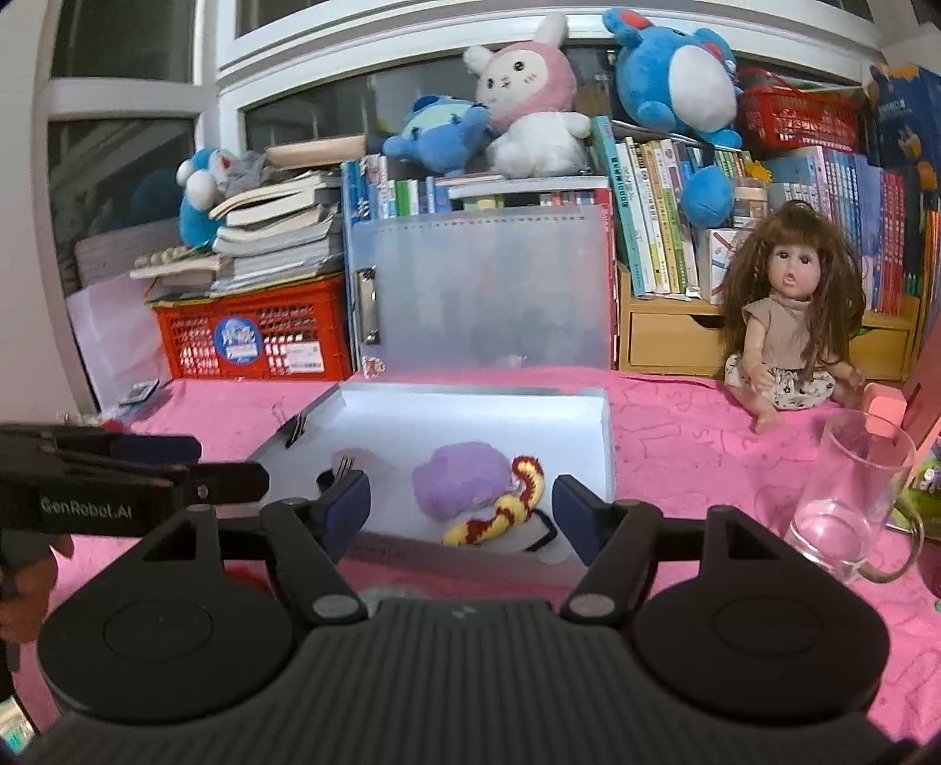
<question>If the purple pouch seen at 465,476 and the doll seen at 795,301 are sorted by x with reverse=False, which ends up last, the purple pouch or the doll?</question>
<answer>the doll</answer>
<question>Imagine showing someone this image flipped left-to-right; which object would they see farther right, the doll or the purple pouch?</question>
<answer>the purple pouch</answer>
<question>Panning which way, right or left, would carry the box seen at 717,243 out of view before it ever reaches the centre?</question>
<answer>left</answer>
<question>If the photo were a map with north at the top, would the doll be north of the purple pouch?</question>
<answer>yes</answer>
<question>Measuring x from the photo's centre, increasing to the right, is the box seen at 717,243's horizontal error positive or negative?</question>
<answer>positive</answer>
